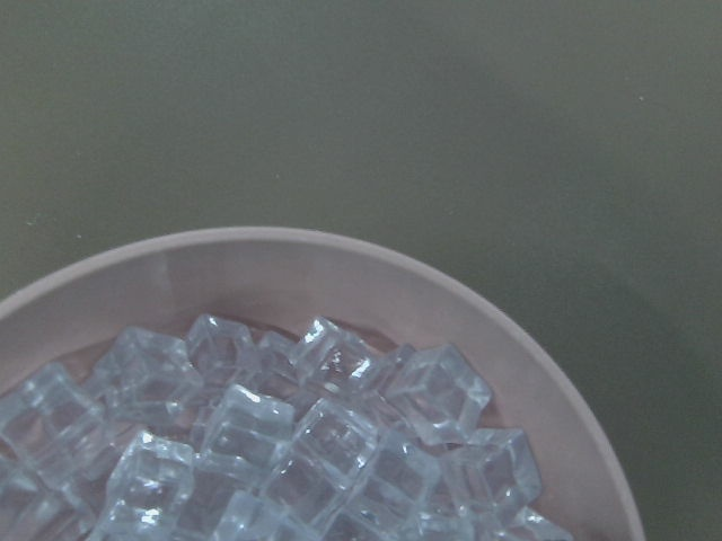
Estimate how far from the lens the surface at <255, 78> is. ~9.5 in.
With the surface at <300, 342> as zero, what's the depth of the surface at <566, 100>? ~3.4 in.
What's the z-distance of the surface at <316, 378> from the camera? ~7.0 in.
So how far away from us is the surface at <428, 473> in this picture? ~6.7 in.
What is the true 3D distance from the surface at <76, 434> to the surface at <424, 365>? ~4.2 in.
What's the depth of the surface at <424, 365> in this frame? ~6.8 in.
